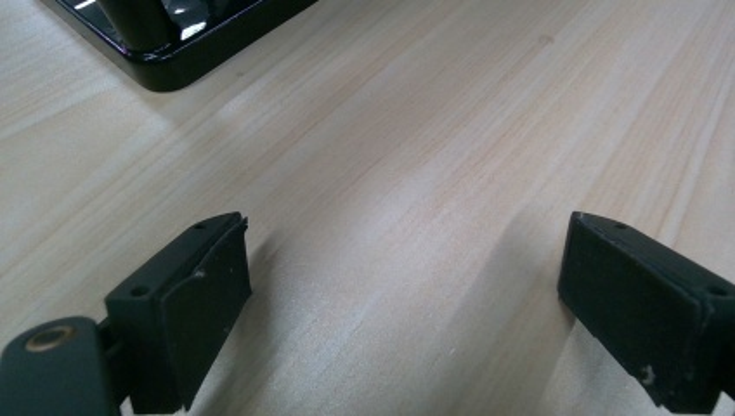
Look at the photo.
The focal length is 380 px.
Give me the range from the camera to the table at (390, 130). Answer in cm. Tell me briefly.
=> Looks like 12.6 centimeters.
Would you say the surface at (297, 273) or the surface at (286, 94) is farther from the camera? Answer in a sentence.
=> It would be the surface at (286, 94).
Which is more close to camera, the surface at (323, 167) or the surface at (333, 47)? Answer in a sentence.
=> The surface at (323, 167) is closer to the camera.
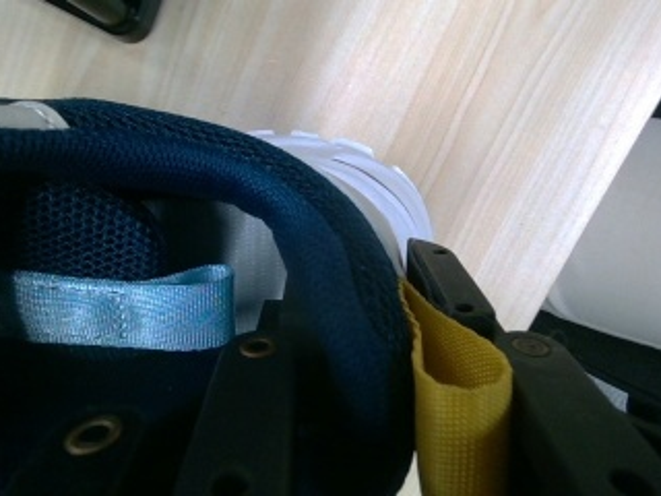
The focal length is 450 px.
Give me the range from the camera to the surface at (476, 65). Answer in cm. Tell me briefly.
=> Looks like 21.7 centimeters.
Would you say the surface at (116, 135) or the surface at (145, 54) is farther from the camera? Answer in a sentence.
=> It would be the surface at (145, 54).
Which is more close to camera, the surface at (608, 135) or the surface at (222, 191)? Answer in a sentence.
=> The surface at (222, 191) is closer to the camera.
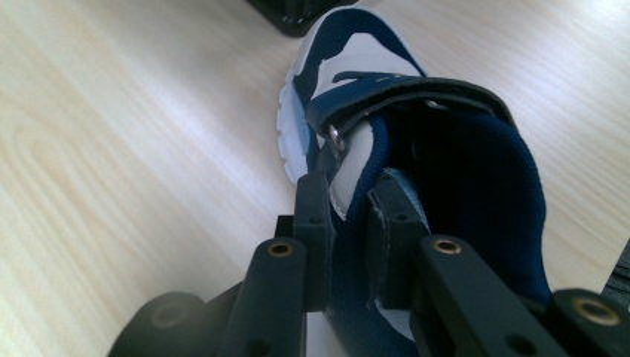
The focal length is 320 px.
Give me the range from the camera to the navy sneaker at (447, 170). Answer in cm. Tell me briefly.
=> Looks like 12.8 centimeters.
Would you say the surface at (562, 63) or the surface at (266, 206) is farther from the camera? Answer in a sentence.
=> It would be the surface at (562, 63).
Which is more close to camera, the surface at (61, 249) or the surface at (452, 29)? Answer in a sentence.
=> The surface at (61, 249) is closer to the camera.
